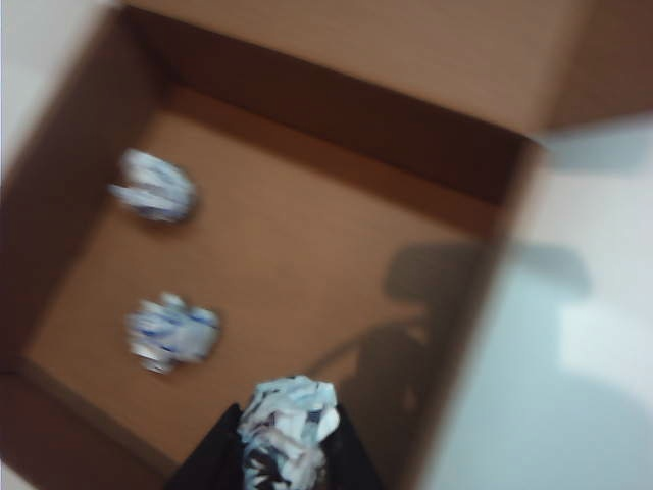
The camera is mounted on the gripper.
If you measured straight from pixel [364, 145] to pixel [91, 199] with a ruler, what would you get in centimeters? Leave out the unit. 14.8
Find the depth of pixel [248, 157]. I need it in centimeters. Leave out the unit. 25.2
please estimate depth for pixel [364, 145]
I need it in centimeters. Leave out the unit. 22.8
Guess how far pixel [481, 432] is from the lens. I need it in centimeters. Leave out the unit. 19.6
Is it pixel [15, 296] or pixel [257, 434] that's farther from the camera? pixel [15, 296]
